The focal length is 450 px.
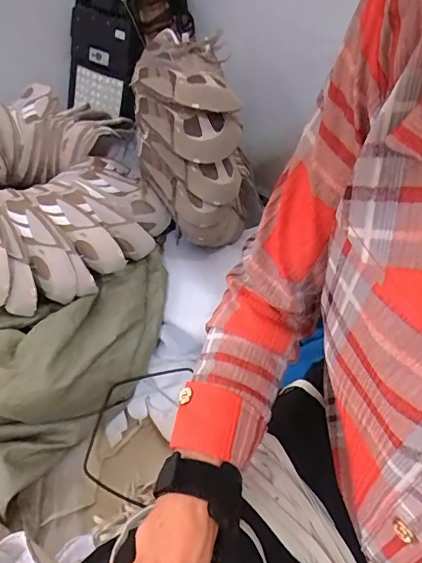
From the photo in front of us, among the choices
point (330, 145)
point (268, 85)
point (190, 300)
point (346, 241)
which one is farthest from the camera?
point (268, 85)

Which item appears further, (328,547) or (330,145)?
(328,547)

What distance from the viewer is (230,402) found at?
1.029 feet

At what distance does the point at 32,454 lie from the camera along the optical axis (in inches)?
28.76

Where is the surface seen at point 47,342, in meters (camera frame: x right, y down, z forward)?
(-0.244, 0.090, 0.670)

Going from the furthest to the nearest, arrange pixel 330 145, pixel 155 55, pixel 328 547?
pixel 155 55 → pixel 328 547 → pixel 330 145

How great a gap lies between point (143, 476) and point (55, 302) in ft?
1.089

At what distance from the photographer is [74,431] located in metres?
0.754

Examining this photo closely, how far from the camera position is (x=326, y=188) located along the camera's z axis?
26.4 cm

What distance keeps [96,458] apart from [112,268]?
339 millimetres

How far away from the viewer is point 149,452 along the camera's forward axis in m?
0.790

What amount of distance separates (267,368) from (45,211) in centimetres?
54.2

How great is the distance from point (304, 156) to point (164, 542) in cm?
25.1

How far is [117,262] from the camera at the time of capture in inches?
29.84

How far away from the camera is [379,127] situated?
0.198 m

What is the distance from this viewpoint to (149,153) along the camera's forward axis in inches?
32.35

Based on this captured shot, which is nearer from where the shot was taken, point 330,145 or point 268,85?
point 330,145

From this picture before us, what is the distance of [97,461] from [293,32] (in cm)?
114.4

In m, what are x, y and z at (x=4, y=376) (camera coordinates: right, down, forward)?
(-0.286, 0.131, 0.623)

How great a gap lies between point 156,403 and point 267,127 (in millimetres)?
841

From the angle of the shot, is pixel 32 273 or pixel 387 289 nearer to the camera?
pixel 387 289

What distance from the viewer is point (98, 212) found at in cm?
78.0

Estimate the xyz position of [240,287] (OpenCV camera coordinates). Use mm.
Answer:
(23, 5, 352)
